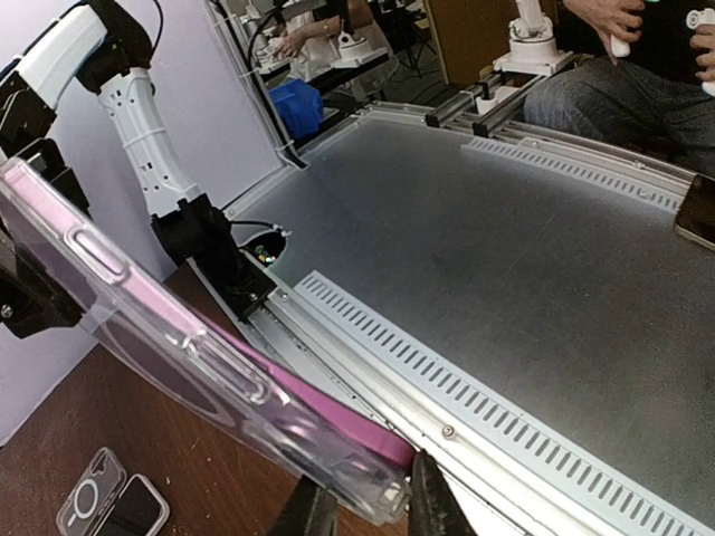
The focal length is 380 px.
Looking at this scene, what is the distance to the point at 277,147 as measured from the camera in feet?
2.377

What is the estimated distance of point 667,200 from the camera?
0.386 metres

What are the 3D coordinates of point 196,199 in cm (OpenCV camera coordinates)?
(-21.6, -10.1, 43.4)

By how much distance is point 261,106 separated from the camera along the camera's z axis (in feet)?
2.153

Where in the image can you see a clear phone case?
(135, 318)

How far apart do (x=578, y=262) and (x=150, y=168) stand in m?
0.513

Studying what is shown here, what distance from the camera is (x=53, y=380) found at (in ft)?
1.835

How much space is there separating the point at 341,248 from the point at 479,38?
2.590 meters

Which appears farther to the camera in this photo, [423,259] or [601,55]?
[601,55]

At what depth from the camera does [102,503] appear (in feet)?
1.088

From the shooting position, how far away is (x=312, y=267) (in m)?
0.507

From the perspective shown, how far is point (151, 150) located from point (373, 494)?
0.452m

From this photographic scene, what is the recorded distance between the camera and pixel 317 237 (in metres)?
0.550

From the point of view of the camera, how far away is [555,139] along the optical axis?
0.542m

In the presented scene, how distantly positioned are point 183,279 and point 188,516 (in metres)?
0.404

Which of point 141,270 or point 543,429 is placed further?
point 543,429

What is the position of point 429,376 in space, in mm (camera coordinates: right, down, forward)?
(59, 93, 347)

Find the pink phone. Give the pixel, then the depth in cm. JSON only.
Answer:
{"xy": [348, 422], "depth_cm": 8.3}
